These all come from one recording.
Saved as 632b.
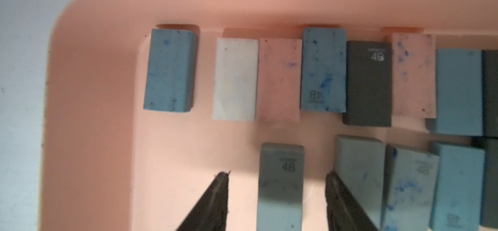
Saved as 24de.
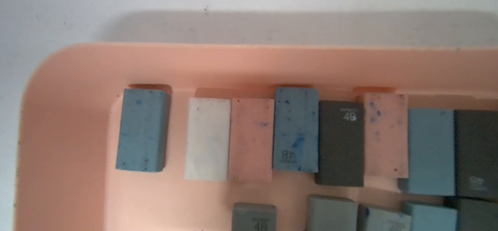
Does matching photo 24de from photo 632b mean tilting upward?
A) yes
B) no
A)
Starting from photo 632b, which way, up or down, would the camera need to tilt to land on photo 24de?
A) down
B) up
B)
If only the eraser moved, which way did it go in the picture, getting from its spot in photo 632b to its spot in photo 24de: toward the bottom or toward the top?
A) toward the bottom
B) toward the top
A)
